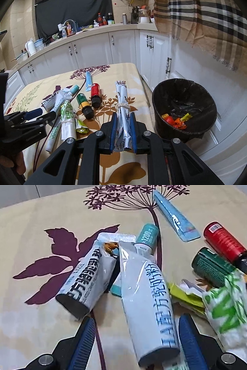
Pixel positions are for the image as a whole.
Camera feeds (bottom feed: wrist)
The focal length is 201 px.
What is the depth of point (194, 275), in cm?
18.2
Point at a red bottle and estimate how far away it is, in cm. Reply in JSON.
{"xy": [227, 244], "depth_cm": 18.2}
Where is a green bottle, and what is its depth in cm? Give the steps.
Position in the image: (209, 267)
Edge pixels: (203, 279), (220, 256)
Apparent span = √((220 - 203)² + (279 - 256)²) = 29 px
Real span ≈ 2.5 cm
Distance = focal length × real span / apparent span = 201 × 2.5 / 29 = 17.3 cm
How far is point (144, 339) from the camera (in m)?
0.117
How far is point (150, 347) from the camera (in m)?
0.112
